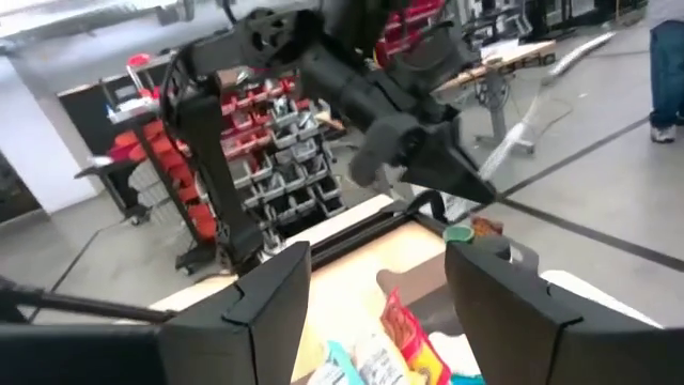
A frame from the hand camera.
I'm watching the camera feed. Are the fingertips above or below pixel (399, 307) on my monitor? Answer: above
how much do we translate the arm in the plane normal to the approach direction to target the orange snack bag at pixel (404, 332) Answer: right 5.4 cm, then down 21.3 cm
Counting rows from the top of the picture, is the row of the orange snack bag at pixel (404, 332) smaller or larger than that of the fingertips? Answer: larger
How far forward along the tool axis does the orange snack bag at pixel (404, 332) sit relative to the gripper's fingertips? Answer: roughly 20.0 cm
